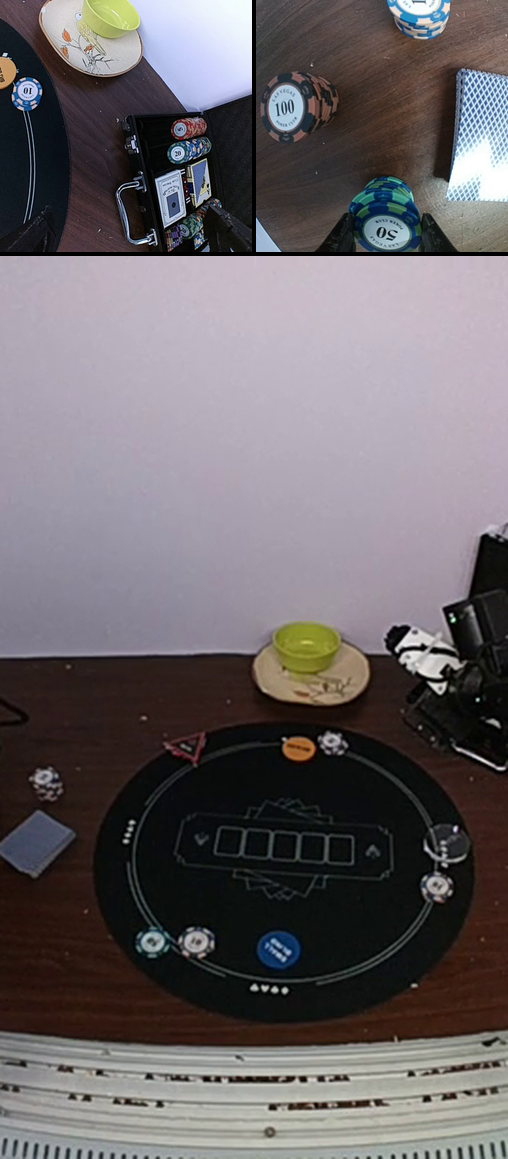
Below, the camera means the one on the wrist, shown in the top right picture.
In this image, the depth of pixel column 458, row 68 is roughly 11.6 cm.
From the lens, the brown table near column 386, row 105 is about 12.4 cm away.
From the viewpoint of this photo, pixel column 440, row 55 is 11.7 cm away.
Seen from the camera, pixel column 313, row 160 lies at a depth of 13.3 cm.
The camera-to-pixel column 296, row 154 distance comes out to 13.5 cm.
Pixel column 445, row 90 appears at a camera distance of 11.9 cm.
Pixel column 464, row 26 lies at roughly 11.2 cm from the camera.
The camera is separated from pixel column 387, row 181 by 11.9 cm.
